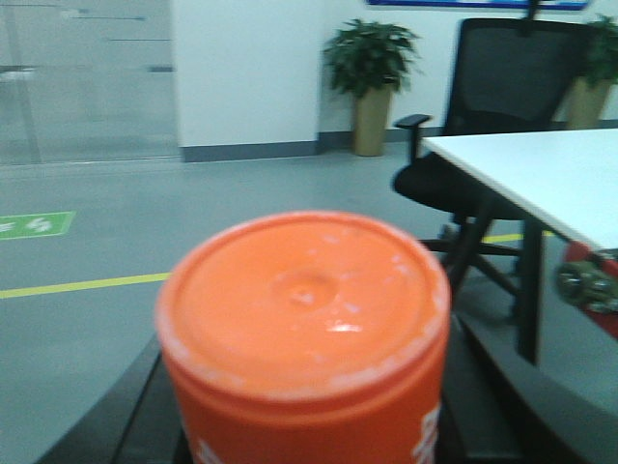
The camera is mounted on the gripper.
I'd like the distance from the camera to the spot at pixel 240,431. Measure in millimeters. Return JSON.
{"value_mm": 68}
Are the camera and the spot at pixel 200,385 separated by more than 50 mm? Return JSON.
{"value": true}
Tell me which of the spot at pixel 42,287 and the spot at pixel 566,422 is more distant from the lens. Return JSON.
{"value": "spot at pixel 42,287"}
